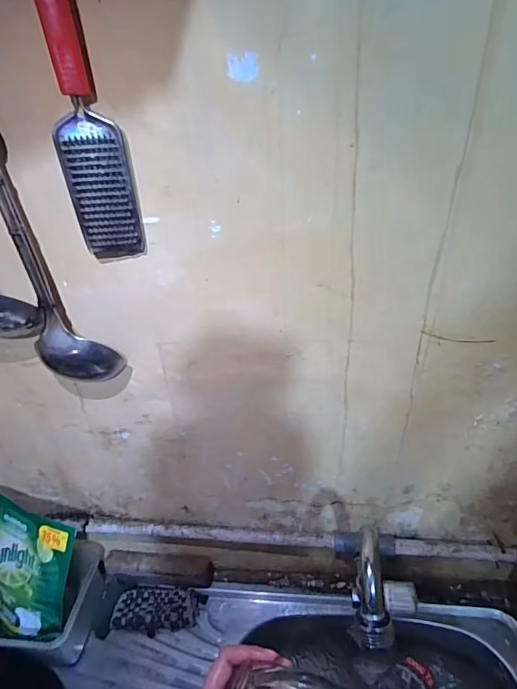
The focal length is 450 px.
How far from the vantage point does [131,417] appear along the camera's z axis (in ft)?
1.910

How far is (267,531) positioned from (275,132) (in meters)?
0.533

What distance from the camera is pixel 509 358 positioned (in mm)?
474

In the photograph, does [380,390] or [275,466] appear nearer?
[380,390]

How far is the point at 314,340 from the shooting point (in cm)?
49.0

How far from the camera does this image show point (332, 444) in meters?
0.571

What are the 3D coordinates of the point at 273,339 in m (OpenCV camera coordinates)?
(0.018, -0.004, 0.497)

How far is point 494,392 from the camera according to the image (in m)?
0.499

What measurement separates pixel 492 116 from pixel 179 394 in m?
0.417

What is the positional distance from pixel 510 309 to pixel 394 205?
16.3 cm

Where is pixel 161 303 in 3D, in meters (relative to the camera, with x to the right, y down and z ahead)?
(-0.103, -0.042, 0.492)

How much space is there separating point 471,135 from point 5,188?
1.308 feet

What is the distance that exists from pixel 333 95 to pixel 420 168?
9.3 centimetres

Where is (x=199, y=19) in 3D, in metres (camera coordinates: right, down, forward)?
(-0.042, -0.238, 0.354)

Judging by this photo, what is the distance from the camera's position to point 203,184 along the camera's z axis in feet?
1.367

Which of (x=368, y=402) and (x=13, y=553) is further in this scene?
(x=13, y=553)

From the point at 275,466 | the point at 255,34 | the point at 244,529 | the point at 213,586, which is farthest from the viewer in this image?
the point at 213,586

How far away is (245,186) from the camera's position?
0.412m

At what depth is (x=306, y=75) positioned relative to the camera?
0.363m

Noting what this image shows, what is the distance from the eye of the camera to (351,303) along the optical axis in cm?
46.2

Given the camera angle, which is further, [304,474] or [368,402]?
[304,474]

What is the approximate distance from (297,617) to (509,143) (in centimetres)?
71.5

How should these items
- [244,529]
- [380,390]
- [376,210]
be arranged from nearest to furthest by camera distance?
[376,210] < [380,390] < [244,529]
